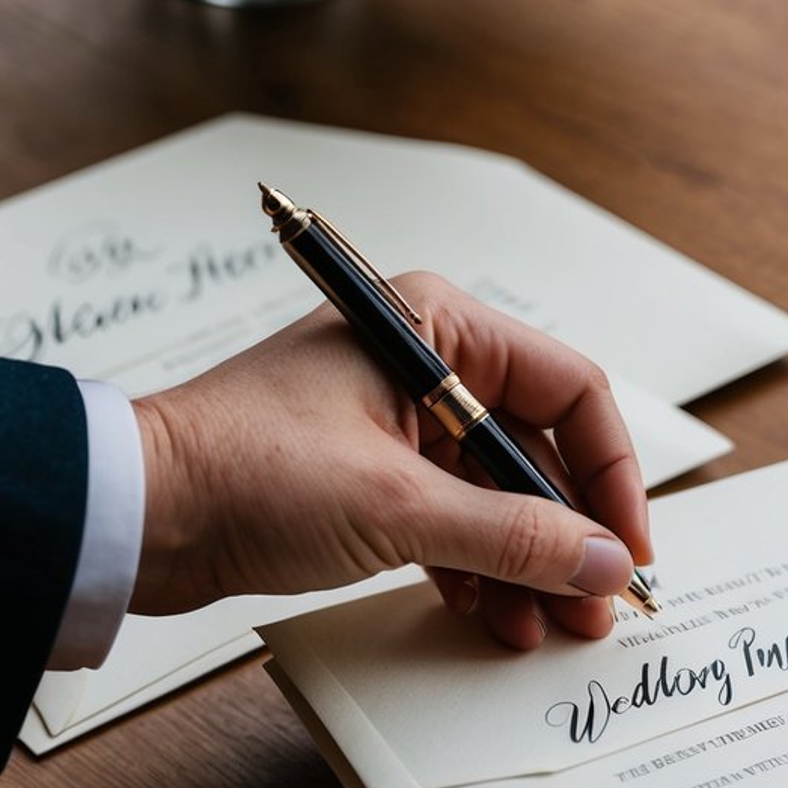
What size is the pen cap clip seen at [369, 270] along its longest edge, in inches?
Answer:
1.4 in.
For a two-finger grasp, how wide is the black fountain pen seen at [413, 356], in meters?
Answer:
0.011 m.
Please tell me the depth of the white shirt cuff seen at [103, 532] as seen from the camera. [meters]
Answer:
0.599 m.
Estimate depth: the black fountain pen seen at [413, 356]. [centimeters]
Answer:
63.3 cm.
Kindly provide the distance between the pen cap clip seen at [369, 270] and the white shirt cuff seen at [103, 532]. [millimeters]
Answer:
93 mm.
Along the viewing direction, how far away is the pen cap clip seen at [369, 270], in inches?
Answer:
25.2 in.
